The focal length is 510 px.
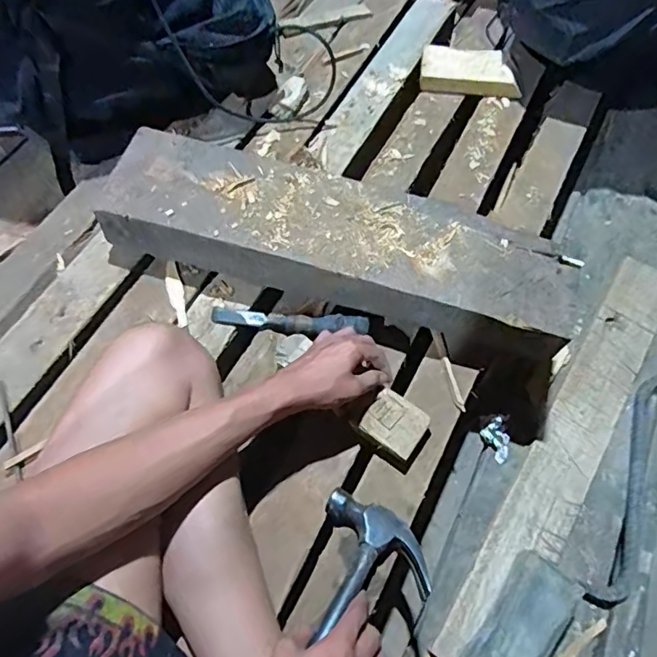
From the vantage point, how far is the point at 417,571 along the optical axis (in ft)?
1.616

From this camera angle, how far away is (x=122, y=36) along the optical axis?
0.624 metres

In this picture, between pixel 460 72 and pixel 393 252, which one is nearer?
pixel 393 252

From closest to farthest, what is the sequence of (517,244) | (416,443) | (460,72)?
(416,443) < (517,244) < (460,72)

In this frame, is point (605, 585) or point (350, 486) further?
point (605, 585)

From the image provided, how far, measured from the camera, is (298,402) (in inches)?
19.53

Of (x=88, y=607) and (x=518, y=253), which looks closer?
(x=88, y=607)

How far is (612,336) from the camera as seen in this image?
749 mm

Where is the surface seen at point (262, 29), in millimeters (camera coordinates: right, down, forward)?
(-91, -410, 702)

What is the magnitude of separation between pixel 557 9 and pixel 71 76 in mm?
655

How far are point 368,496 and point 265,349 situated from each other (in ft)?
0.684

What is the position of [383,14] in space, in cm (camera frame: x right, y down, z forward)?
(9.8, -56.1, 91.6)

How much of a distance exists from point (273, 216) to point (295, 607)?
1.377 feet

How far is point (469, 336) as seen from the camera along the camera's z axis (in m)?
0.613

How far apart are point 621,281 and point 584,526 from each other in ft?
1.234

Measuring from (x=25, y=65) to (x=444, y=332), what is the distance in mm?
588

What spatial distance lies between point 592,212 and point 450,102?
31.2cm

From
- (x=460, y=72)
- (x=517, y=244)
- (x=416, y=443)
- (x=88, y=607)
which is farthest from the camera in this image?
(x=460, y=72)

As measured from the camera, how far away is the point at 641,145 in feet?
3.091

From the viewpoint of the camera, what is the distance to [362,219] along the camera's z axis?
0.611 m

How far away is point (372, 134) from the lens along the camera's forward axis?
790mm

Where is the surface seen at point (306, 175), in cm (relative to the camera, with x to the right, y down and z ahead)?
(-2.7, -19.1, 63.6)

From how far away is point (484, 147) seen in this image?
31.22 inches
